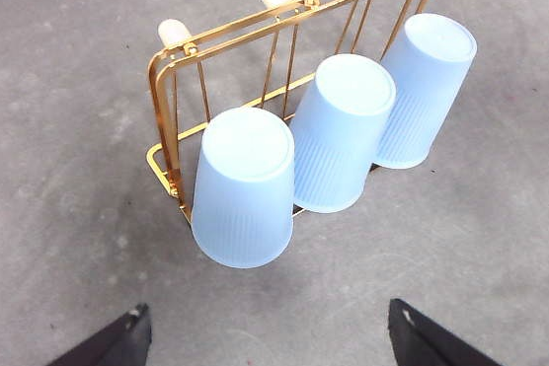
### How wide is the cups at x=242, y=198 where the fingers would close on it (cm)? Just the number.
6.0

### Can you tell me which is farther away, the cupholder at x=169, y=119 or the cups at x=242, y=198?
cupholder

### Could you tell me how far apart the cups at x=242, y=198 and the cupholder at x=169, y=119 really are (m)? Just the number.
0.092

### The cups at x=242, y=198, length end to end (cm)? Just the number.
10.8

